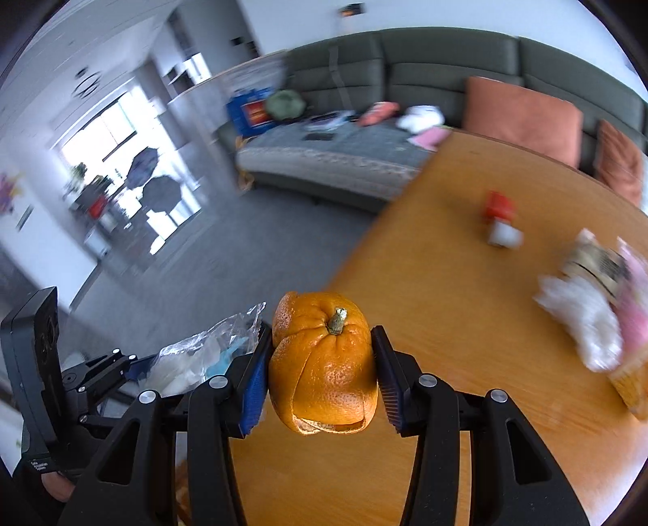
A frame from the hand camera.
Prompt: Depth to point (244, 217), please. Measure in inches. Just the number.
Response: 65.6

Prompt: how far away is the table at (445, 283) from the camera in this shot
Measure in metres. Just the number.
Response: 0.225

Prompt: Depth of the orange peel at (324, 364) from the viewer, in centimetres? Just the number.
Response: 9.0

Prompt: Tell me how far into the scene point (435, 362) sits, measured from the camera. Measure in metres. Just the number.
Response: 0.185

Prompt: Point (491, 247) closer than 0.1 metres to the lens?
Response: no

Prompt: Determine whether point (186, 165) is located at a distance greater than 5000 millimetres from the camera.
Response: no

